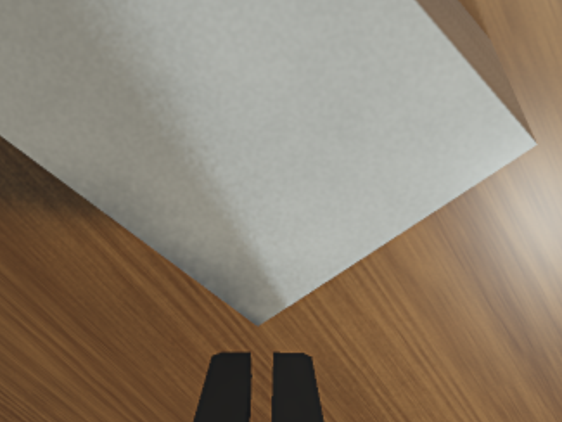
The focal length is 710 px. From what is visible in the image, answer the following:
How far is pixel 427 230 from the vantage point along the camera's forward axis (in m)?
0.156

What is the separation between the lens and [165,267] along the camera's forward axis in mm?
167

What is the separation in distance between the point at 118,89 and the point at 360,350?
0.107 metres

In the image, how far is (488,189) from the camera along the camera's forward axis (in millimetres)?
149

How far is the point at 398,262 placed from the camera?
0.162 metres

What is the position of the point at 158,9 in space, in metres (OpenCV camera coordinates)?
(-0.016, -0.026, 0.091)

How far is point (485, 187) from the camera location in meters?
0.149

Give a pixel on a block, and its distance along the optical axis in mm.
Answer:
(197,68), 96 mm

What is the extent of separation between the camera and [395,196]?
0.107m

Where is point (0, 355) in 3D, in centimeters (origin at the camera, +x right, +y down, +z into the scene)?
(-7.5, 3.9, 18.9)

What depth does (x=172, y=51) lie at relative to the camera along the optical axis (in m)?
0.095

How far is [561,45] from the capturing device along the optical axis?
0.424ft
